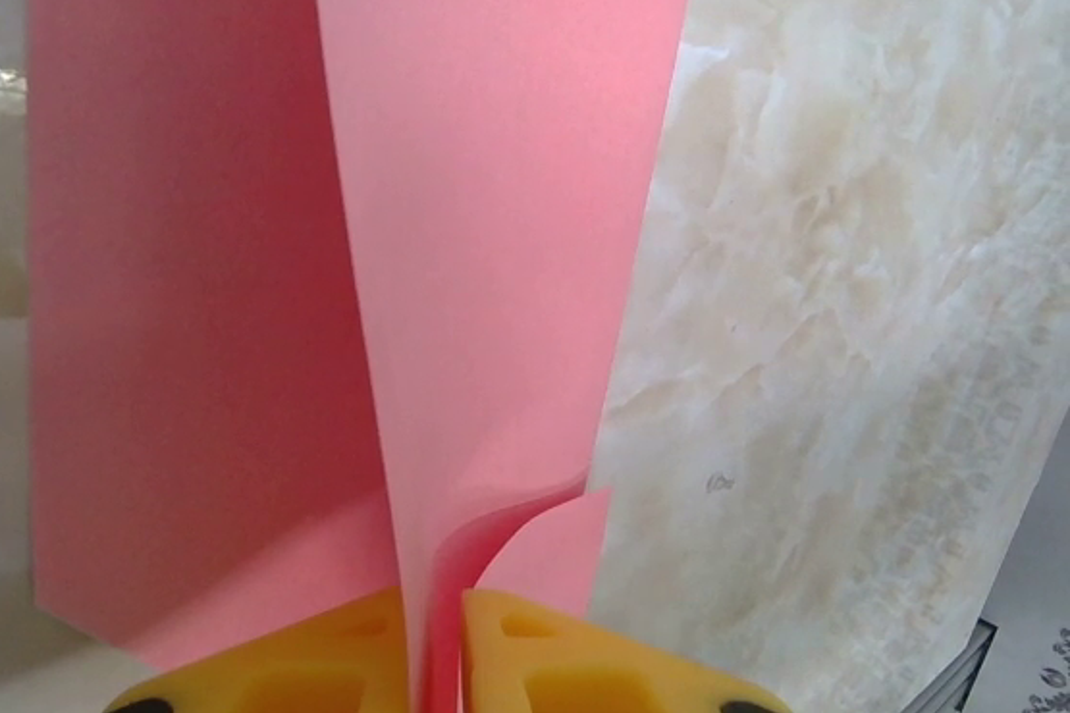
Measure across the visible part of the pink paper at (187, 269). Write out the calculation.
Real span ≈ 3.6 cm
Edges: (30, 271), (349, 268)
Apparent span = √((349 − 30)² + (271 − 268)²) = 319 px
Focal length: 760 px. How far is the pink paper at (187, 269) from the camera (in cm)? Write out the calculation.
Distance = focal length × real span ÷ apparent span = 760 × 3.6 ÷ 319 = 8.6 cm
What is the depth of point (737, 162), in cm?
14.7
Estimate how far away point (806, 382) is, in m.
0.202
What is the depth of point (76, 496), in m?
0.084
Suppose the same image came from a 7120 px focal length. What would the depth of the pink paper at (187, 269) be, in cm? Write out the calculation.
Distance = focal length × real span ÷ apparent span = 7120 × 3.6 ÷ 319 = 80.4 cm
